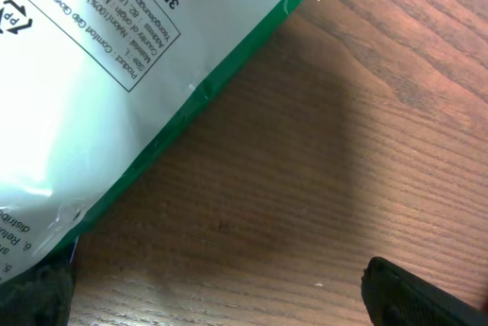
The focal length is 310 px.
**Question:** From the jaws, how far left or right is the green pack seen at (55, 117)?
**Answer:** Looks like 38mm left.

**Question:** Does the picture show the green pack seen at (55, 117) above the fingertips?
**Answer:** Yes.

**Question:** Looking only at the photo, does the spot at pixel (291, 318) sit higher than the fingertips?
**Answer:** No.

